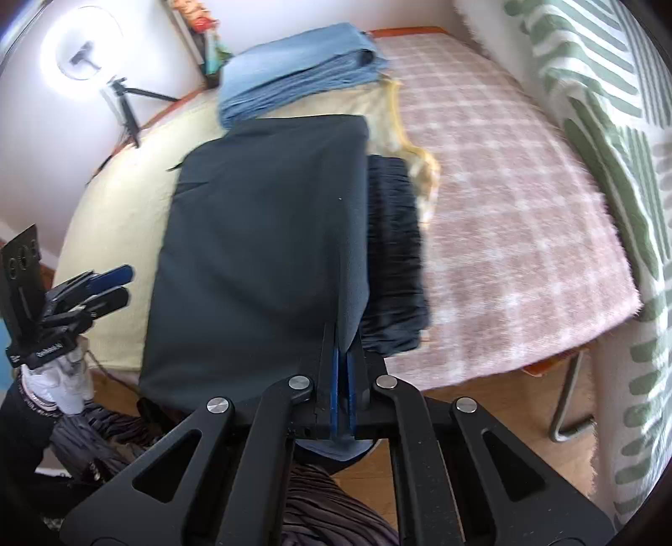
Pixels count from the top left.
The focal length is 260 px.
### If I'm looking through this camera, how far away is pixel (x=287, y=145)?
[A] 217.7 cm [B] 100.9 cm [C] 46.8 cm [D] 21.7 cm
D

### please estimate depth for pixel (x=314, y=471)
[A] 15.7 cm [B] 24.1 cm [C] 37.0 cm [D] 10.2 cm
C

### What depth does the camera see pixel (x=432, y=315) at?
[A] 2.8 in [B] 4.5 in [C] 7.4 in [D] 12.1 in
C

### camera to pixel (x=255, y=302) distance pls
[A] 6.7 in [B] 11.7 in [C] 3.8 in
A

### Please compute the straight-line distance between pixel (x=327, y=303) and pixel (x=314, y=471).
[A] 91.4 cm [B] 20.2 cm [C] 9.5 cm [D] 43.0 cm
D

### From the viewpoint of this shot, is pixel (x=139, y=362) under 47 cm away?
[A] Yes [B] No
A

